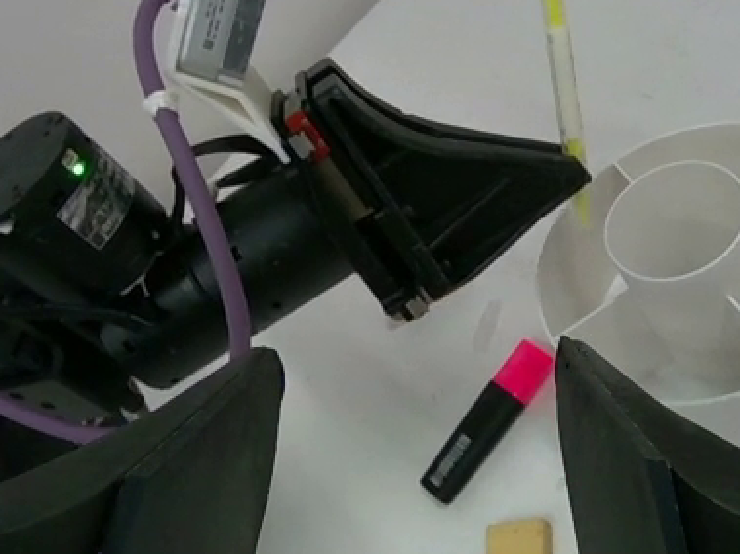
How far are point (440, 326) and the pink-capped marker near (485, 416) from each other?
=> ~9.3 cm
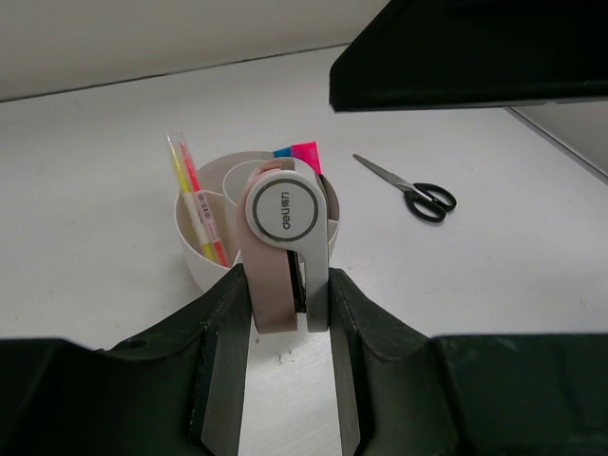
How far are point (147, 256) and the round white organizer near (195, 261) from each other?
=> ~11.5 cm
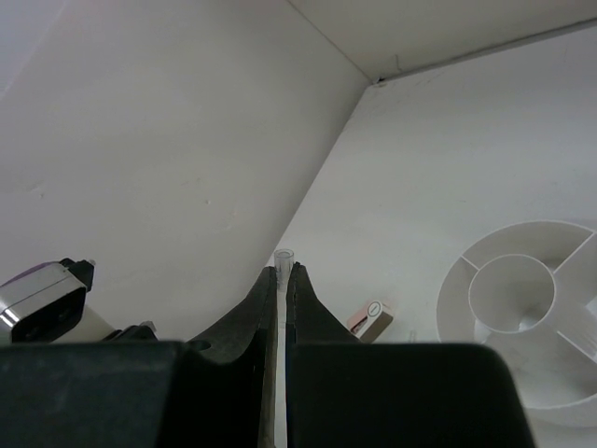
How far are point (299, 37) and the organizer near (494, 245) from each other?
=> ~65.5 cm
